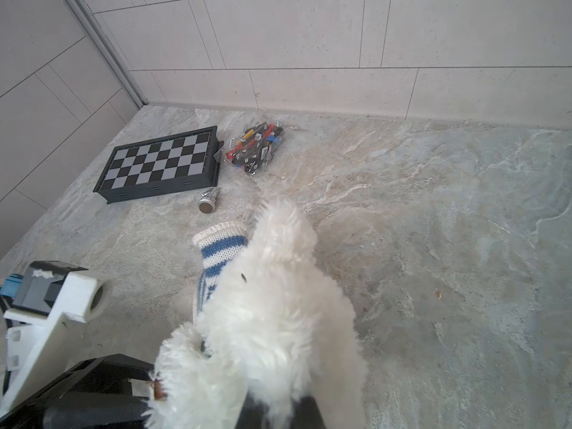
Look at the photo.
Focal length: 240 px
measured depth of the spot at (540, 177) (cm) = 36.1
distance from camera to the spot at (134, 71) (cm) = 67.0
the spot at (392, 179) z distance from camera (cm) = 40.3
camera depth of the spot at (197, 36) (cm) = 53.3
